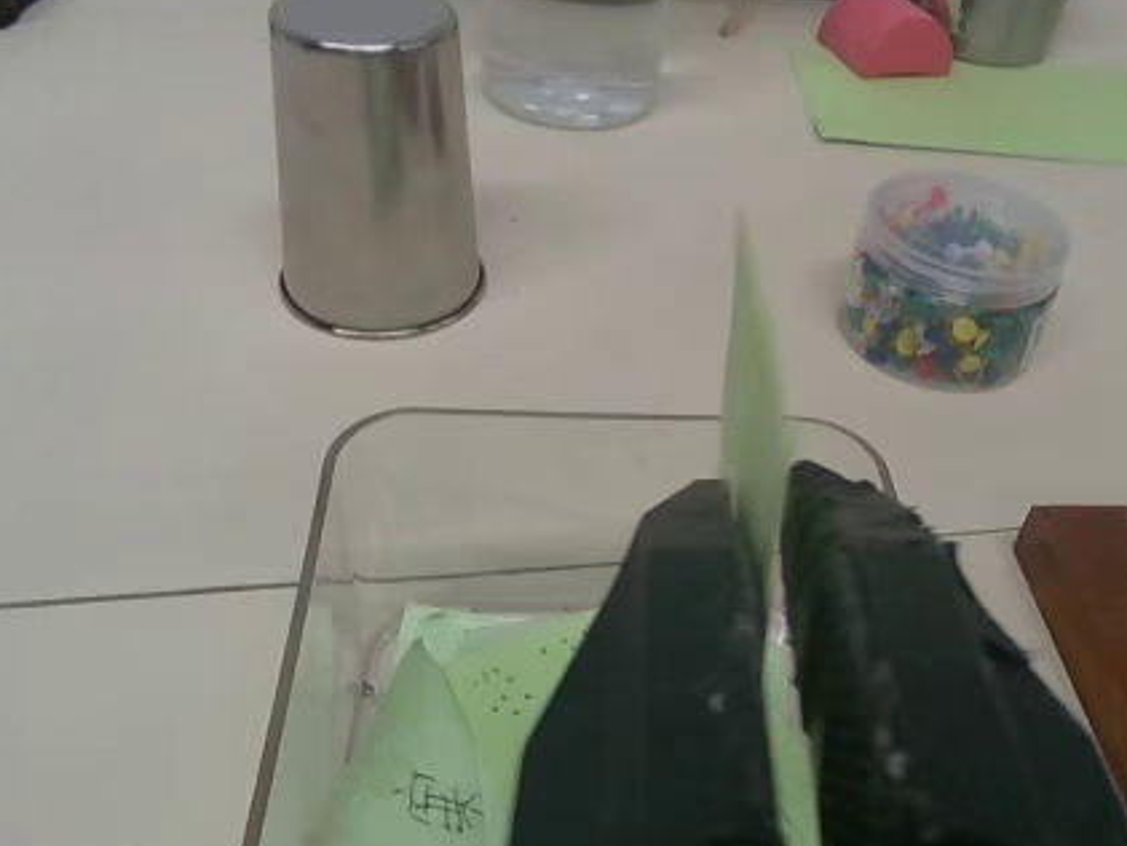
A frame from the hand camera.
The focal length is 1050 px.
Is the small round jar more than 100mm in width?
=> no
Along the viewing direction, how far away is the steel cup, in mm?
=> The camera sees the steel cup at a depth of 277mm.
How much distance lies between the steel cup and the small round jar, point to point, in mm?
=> The actual distance between the steel cup and the small round jar is close to 164mm.
